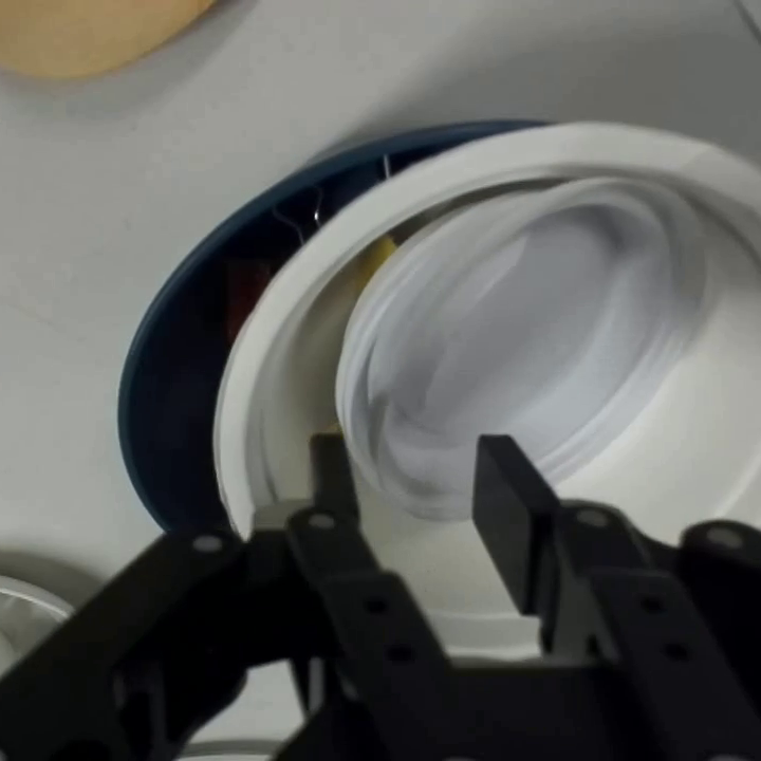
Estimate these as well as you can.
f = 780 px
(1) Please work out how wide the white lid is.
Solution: About 9.7 cm.
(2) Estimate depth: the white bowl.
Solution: Somewhere near 20.9 cm.
